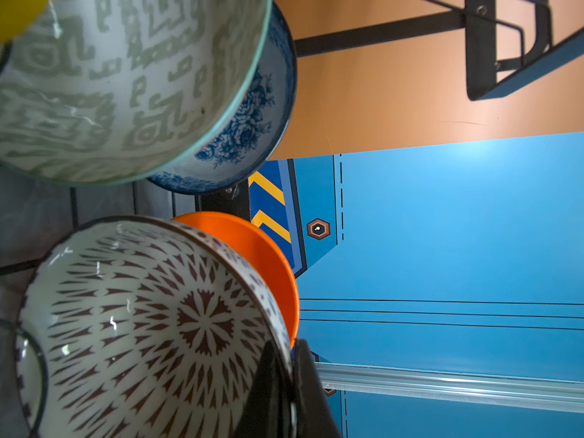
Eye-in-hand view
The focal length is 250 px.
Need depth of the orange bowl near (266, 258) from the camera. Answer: 6.1 in
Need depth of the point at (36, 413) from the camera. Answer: 3.9 in
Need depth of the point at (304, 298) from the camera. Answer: 22.7 in
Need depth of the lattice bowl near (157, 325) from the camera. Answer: 5.0 in
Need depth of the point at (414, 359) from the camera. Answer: 25.4 in
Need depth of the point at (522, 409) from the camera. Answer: 24.0 in
